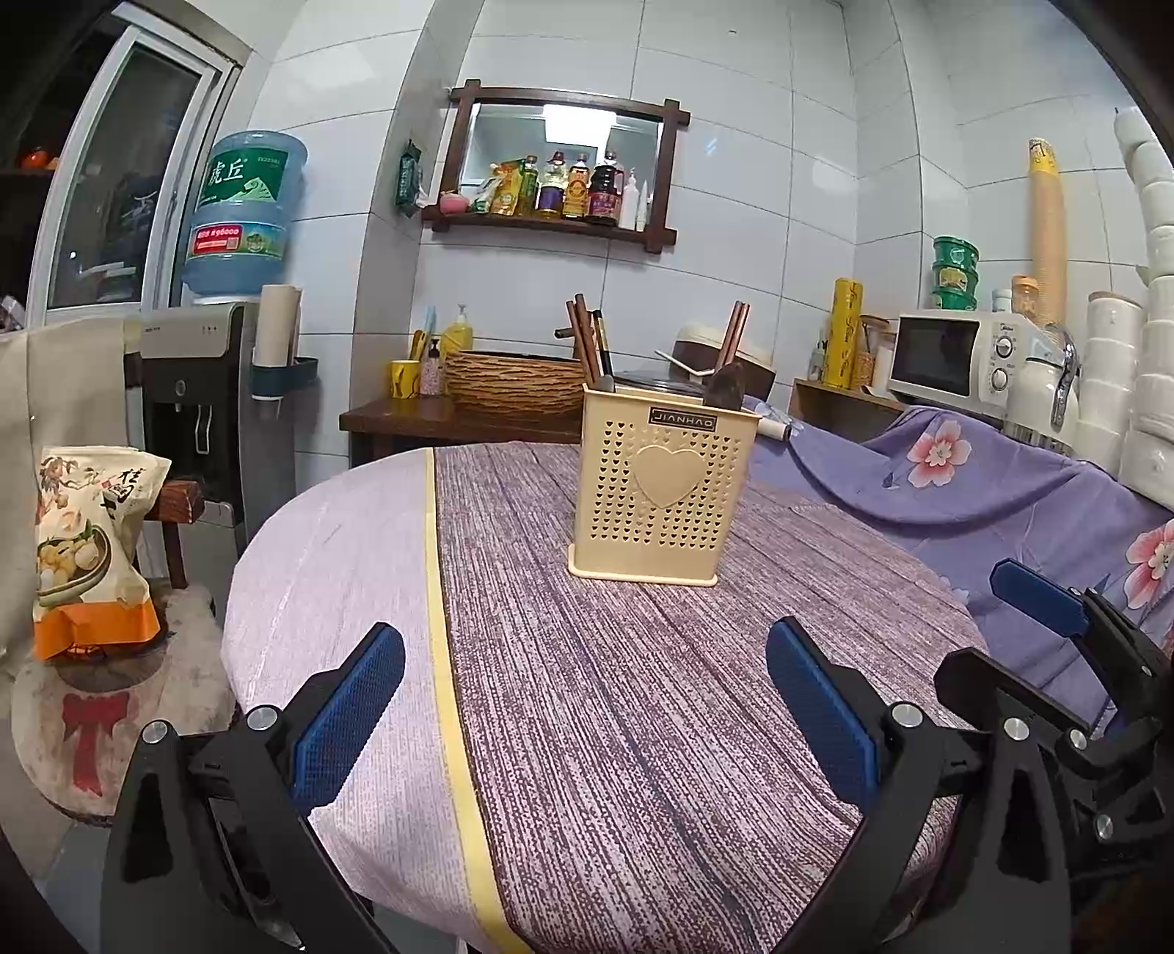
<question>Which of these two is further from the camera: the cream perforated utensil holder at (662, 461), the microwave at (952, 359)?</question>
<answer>microwave</answer>
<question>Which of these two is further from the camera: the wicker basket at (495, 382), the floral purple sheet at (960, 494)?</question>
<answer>wicker basket</answer>
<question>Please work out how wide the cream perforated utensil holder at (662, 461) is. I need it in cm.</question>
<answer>13.2</answer>
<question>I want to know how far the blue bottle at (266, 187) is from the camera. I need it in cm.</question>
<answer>60.0</answer>
